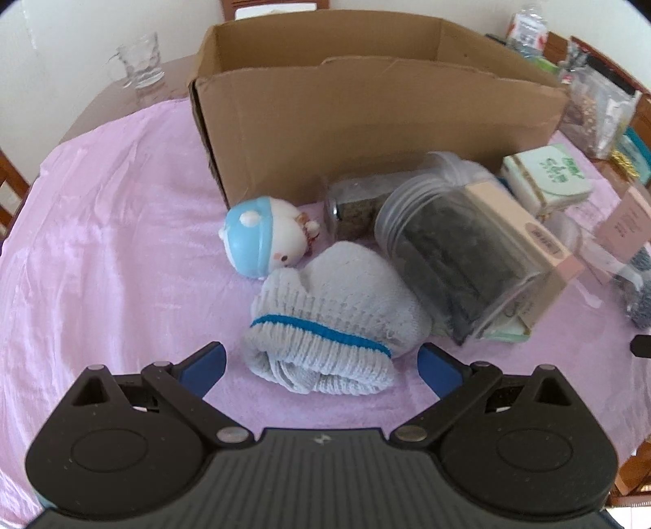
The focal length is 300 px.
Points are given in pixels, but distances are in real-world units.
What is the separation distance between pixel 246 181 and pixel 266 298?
0.286ft

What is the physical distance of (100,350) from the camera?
0.150 metres

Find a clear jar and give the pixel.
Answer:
[460, 261]

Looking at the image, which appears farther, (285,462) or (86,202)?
(86,202)

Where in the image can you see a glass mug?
(140, 61)

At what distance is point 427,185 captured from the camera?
13.5 cm

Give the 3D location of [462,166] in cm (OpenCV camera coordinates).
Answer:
(8.8, -6.7, 16.7)

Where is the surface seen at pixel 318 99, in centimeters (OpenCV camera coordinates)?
(-0.2, -9.1, 14.0)

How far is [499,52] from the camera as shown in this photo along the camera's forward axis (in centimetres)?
21.1

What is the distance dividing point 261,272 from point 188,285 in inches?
2.19

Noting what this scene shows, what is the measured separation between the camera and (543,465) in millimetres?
40

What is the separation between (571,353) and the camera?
14.7 cm

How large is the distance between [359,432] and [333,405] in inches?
3.38

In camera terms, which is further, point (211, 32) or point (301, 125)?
point (211, 32)

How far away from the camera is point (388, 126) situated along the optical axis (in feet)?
0.536

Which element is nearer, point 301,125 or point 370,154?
point 301,125

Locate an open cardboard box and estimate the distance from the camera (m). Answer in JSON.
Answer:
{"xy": [366, 118], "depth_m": 0.156}

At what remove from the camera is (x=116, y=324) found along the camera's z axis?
161mm

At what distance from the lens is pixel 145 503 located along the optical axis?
34 mm

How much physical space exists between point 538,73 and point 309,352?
30.5 cm
